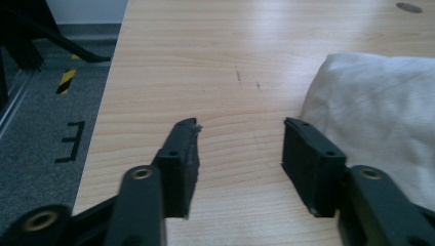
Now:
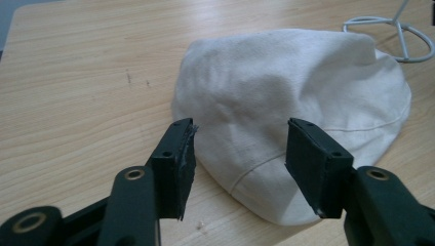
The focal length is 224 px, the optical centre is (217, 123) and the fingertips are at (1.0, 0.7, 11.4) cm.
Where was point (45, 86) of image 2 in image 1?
[157, 67]
